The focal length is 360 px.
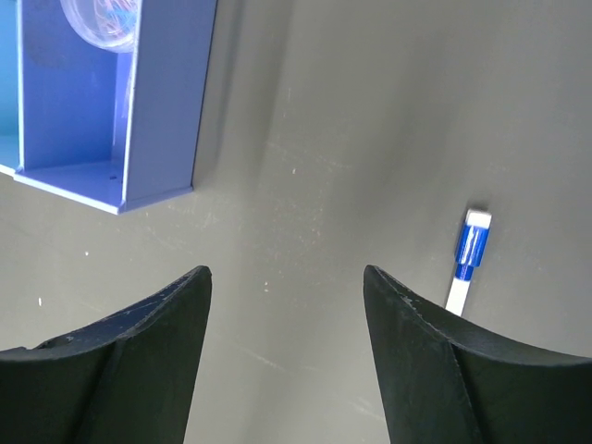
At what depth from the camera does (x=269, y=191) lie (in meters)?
0.24

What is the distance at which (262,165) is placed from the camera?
0.796 ft

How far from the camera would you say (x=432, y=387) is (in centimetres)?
7.8

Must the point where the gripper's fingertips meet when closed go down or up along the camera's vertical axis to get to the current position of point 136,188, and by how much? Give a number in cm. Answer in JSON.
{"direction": "up", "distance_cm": 4.1}

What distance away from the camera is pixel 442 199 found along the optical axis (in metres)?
0.21

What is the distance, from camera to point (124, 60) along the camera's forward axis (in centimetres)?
25.1

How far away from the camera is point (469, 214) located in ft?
0.66

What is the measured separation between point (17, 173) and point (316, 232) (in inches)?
7.20

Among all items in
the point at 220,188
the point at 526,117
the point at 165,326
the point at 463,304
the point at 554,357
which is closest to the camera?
the point at 554,357

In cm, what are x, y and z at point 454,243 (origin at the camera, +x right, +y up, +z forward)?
(9.4, -1.1, 21.5)

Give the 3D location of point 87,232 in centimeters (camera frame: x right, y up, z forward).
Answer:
(-17.9, -0.6, 30.9)

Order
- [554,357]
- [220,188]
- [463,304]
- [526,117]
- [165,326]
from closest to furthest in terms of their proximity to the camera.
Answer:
[554,357] < [165,326] < [526,117] < [463,304] < [220,188]

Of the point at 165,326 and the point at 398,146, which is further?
the point at 398,146

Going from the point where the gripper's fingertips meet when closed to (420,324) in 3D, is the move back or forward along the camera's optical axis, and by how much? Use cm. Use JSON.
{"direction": "back", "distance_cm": 6.1}

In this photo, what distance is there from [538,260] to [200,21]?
0.24 m

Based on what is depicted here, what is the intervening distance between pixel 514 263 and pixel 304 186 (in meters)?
0.13

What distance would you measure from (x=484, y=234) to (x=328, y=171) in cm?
9.7

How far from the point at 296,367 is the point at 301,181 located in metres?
0.14

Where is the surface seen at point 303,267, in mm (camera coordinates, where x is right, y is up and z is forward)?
(5, -29, 250)

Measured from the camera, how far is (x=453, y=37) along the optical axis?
191 millimetres

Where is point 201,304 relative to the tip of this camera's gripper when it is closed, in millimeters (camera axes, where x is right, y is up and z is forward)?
(-31, -9, -18)

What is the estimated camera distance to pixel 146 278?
299mm

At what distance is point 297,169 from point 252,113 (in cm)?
4.7

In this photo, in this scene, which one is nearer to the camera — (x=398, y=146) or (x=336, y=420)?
(x=398, y=146)

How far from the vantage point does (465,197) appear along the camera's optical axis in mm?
207

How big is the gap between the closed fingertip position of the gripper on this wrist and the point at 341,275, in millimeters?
101

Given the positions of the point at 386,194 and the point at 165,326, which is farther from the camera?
the point at 386,194
